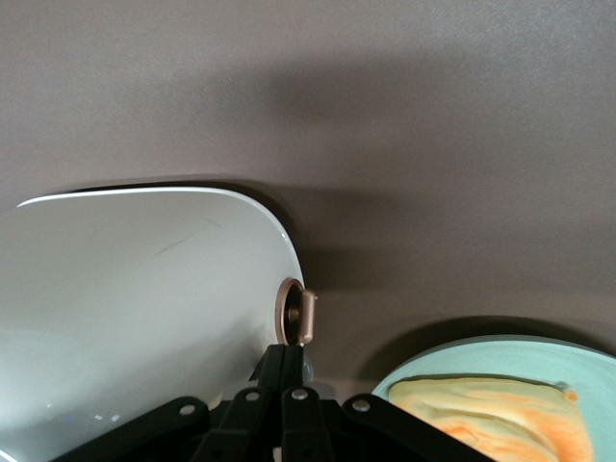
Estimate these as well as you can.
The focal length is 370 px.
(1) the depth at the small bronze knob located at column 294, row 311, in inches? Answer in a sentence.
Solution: From the viewpoint of this photo, the small bronze knob located at column 294, row 311 is 7.8in away.
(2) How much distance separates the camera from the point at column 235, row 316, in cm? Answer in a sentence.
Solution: The distance between the lens and the point at column 235, row 316 is 15.9cm.
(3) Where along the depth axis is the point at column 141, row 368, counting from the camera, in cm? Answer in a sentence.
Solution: The point at column 141, row 368 lies at roughly 12.5cm from the camera.
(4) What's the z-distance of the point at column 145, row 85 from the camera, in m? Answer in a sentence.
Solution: The depth of the point at column 145, row 85 is 0.220m.
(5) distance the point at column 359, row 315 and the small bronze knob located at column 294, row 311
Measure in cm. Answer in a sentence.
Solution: The direct distance between the point at column 359, row 315 and the small bronze knob located at column 294, row 311 works out to 6.6cm.
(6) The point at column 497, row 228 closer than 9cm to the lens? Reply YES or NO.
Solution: NO
